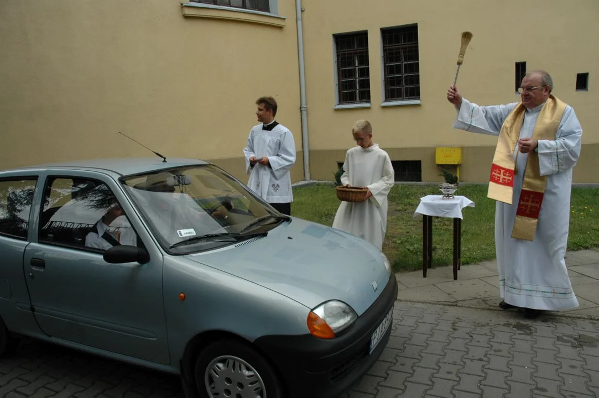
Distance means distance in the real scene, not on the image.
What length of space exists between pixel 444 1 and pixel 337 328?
10688 millimetres

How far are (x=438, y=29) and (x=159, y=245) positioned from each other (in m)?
10.4

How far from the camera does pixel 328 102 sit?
43.8 ft

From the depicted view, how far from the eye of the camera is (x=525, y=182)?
179 inches

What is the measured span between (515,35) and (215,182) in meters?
9.30

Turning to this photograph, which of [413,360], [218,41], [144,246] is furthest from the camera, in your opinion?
[218,41]

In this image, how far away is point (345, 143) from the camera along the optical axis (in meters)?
13.2

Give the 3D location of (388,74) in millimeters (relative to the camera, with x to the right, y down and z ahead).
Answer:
(2241, -3125, 12898)

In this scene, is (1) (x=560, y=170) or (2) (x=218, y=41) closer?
(1) (x=560, y=170)

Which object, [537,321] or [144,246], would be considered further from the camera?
[537,321]

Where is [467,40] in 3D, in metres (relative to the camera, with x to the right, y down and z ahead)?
(1.54, -1.45, 4.68)

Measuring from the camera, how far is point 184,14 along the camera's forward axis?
10.7 metres

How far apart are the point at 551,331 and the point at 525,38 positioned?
28.0 ft

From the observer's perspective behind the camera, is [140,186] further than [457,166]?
No

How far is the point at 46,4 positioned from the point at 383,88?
7596 millimetres

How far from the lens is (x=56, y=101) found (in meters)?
9.44

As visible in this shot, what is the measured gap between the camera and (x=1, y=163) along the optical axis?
9055 mm

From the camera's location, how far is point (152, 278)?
3264 millimetres

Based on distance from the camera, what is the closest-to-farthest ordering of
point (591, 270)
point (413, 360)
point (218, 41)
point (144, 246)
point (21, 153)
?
point (144, 246), point (413, 360), point (591, 270), point (21, 153), point (218, 41)

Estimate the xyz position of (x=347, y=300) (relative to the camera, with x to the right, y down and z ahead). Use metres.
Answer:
(0.29, 0.62, 3.14)

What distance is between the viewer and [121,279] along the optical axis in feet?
11.1

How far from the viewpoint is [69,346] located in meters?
3.75

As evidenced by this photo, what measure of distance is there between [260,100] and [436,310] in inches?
121
